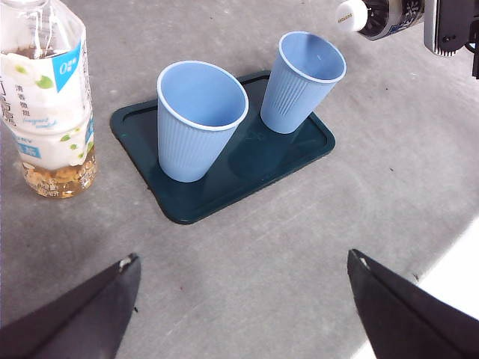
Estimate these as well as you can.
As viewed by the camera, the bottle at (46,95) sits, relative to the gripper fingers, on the left.
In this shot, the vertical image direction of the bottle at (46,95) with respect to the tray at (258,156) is up.
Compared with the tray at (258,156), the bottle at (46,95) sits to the left in the photo.
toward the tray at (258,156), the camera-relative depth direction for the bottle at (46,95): farther
